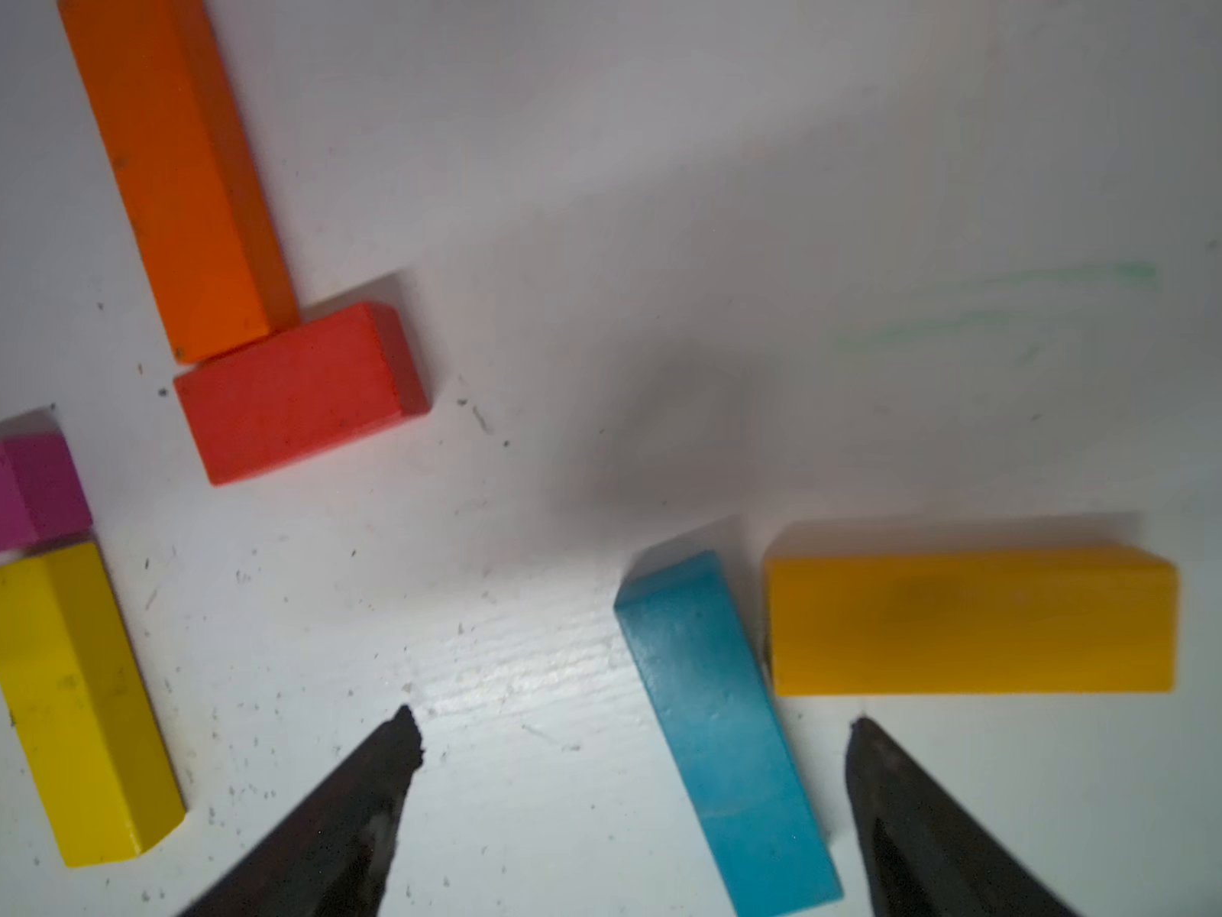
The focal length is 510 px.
The estimated distance from the red block near (309, 390) to the orange block near (147, 52) is 9 centimeters.
The camera is separated from the red block near (309, 390) by 13 centimeters.
The physical length of the red block near (309, 390) comes to roughly 6 centimeters.
